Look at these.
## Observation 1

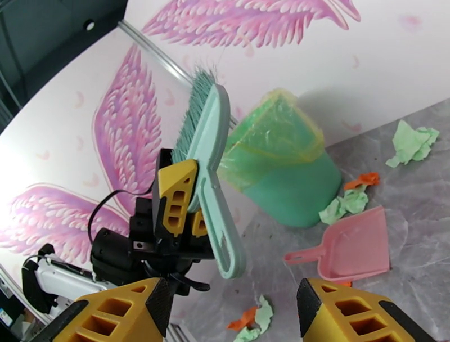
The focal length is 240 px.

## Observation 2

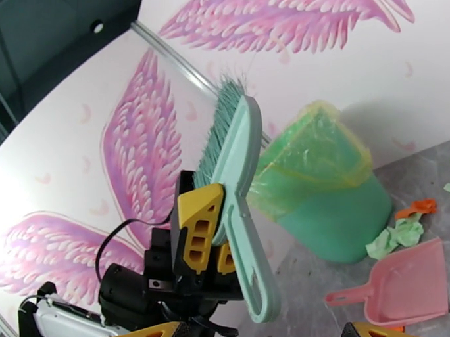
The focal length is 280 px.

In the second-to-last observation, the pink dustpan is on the right.
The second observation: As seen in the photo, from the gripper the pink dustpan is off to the right.
